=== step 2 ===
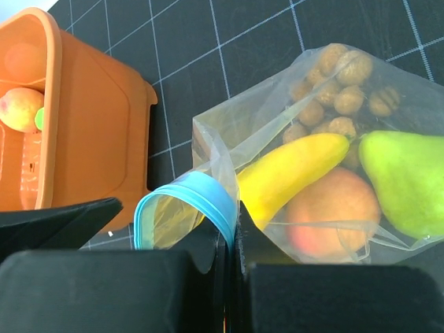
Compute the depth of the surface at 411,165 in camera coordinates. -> Measured from the camera, the surface at 411,165 is 24.5 cm away.
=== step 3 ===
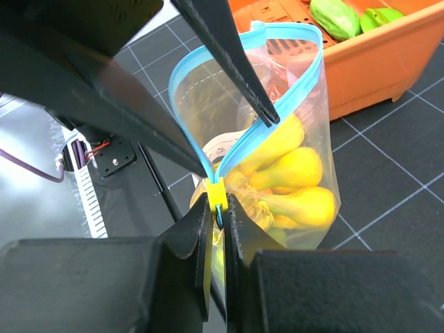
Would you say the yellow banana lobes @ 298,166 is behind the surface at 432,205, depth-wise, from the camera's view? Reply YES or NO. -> NO
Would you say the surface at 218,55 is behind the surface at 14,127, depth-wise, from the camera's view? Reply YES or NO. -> NO
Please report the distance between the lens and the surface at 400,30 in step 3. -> The range from the camera to the surface at 400,30 in step 3 is 26.4 cm.
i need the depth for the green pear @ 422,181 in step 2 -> The camera sees the green pear @ 422,181 in step 2 at a depth of 23.7 cm.
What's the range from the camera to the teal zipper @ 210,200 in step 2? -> From where the picture was taken, the teal zipper @ 210,200 in step 2 is about 10.1 cm away.
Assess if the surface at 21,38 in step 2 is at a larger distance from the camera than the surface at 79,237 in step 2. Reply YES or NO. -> YES
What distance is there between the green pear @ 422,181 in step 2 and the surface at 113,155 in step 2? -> From the green pear @ 422,181 in step 2 to the surface at 113,155 in step 2 it is 32.5 cm.
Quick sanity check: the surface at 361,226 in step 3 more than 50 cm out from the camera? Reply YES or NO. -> NO
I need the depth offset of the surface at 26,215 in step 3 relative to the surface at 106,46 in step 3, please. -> The camera's distance to the surface at 26,215 in step 3 is greater than its distance to the surface at 106,46 in step 3 by 35.3 cm.
